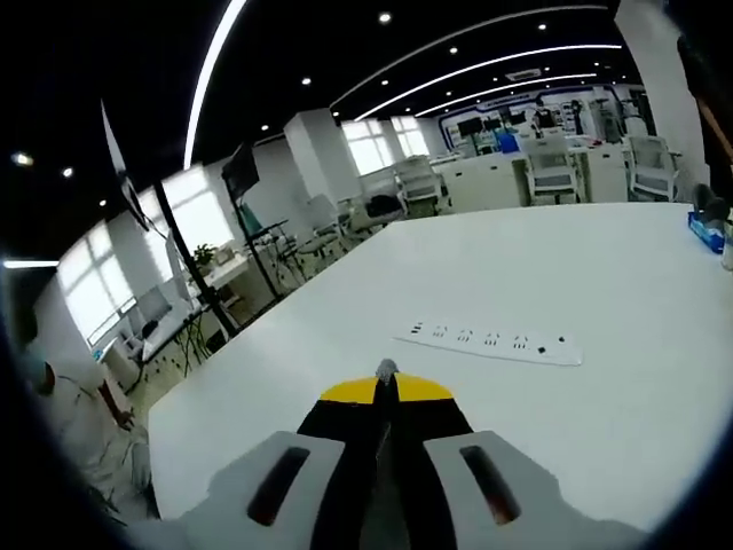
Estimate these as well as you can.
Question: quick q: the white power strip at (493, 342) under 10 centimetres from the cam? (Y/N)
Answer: N.

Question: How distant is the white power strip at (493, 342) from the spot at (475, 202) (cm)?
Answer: 243.0 centimetres.

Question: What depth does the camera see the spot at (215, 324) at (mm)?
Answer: 2149 millimetres.

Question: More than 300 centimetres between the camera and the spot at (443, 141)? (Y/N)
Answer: Y.

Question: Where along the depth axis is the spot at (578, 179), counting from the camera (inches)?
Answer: 63.9 inches.

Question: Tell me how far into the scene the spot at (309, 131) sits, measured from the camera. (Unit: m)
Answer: 3.809 metres.

